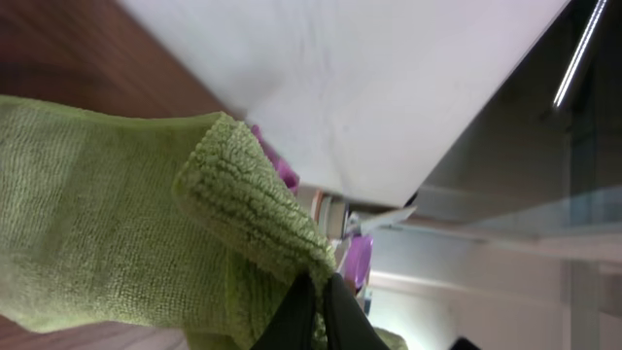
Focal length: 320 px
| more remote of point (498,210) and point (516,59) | Point (498,210) |
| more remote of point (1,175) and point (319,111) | Point (319,111) |
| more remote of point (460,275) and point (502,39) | Point (460,275) |
